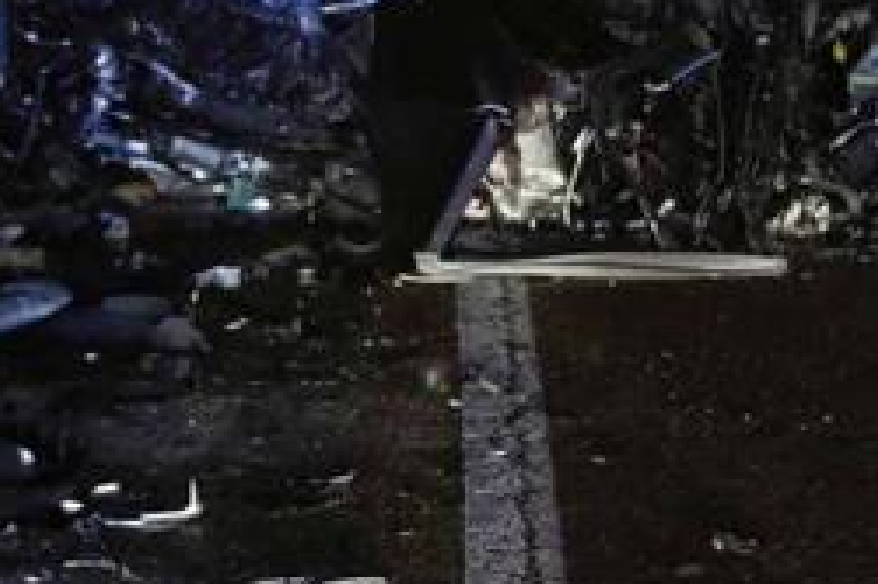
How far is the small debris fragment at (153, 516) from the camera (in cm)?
414.1
